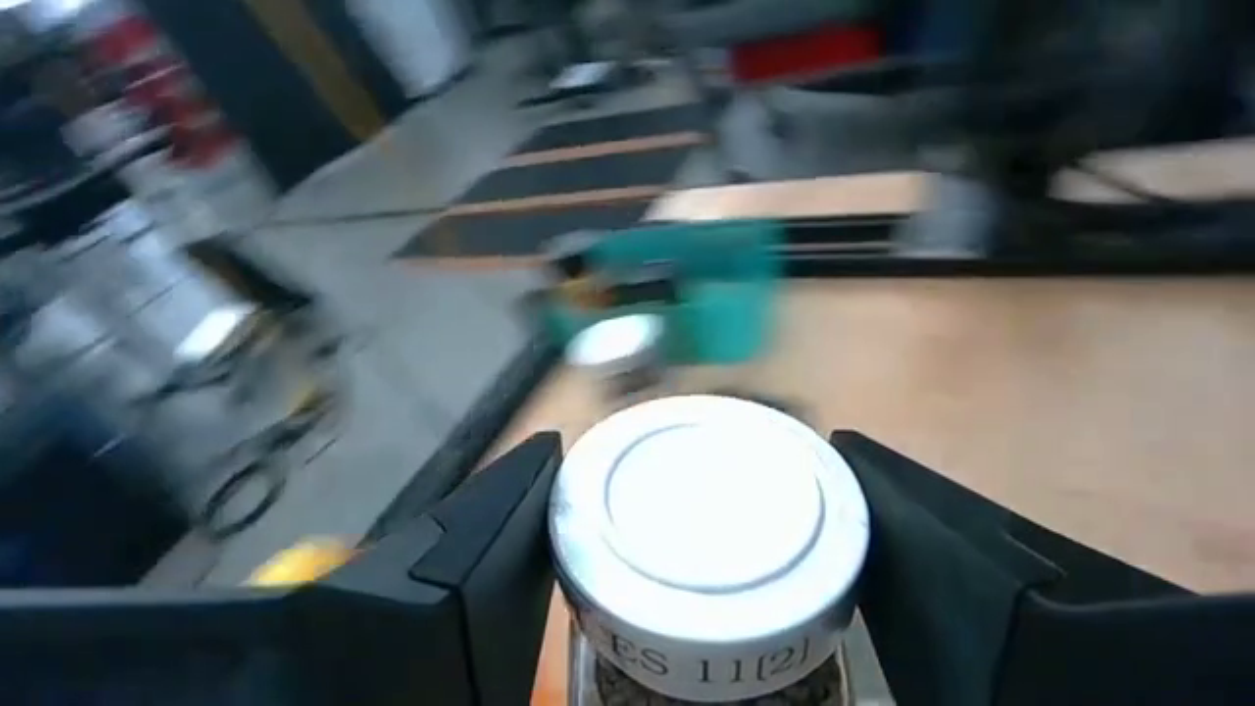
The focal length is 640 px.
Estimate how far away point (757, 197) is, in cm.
71.2
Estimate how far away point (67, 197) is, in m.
2.23
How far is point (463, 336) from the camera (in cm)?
245.9
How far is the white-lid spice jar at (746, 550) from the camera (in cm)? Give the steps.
Physical span ≈ 4.1 cm
Opposite edges: (553, 550), (865, 550)
Span in pixels = 865 - 553 = 312 px
Depth = focal length · physical span / span in pixels = 640 · 4.1 / 312 = 8.4 cm
